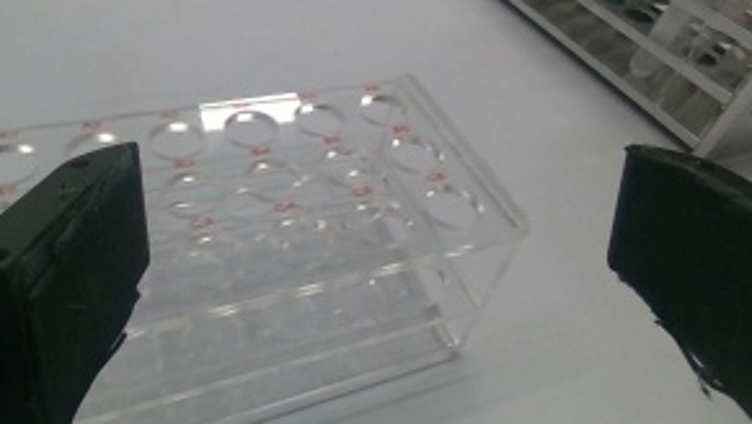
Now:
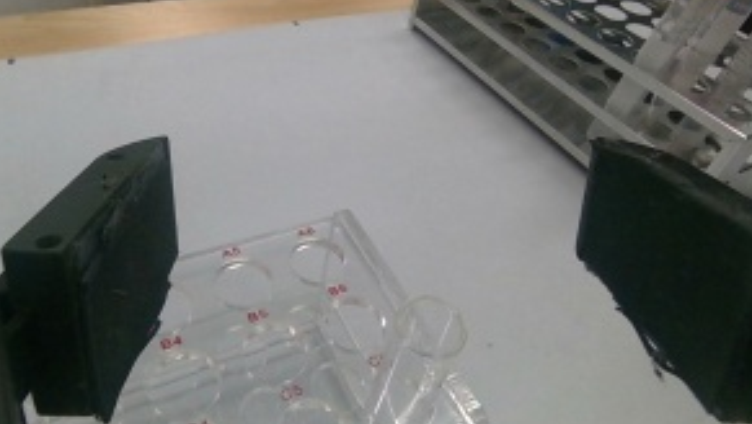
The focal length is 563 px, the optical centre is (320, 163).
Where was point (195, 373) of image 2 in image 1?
[280, 175]
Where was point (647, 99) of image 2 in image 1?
[693, 32]
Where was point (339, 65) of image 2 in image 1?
out of view
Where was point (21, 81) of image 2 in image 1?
out of view
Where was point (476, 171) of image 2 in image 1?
[520, 94]
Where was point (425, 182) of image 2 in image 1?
[471, 99]
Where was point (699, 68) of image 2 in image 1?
out of view
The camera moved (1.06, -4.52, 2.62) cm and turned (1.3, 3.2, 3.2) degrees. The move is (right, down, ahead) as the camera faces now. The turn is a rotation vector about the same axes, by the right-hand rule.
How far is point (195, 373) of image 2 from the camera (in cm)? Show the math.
Same point in image 1: (280, 175)
Lens distortion: small
With the camera's turn undone = (280, 175) rotated by (-1.3, -3.2, -3.2) degrees = (249, 191)
Shift in y = 191 - 373 = -182 px
Pixels from centre = 191 - 163 = 28 px
Depth = (focal length * move down - pixels from centre * move ahead) / shift = (563 * (-4.52) - 28 * 2.62) / (-182) = (-2544.76 - 73.36) / (-182) = -2618.12 / (-182) = 14.4 cm
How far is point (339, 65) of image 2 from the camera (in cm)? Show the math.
Same point in image 1: out of view, so can't triangulate
Depth ≈ 39.4 cm
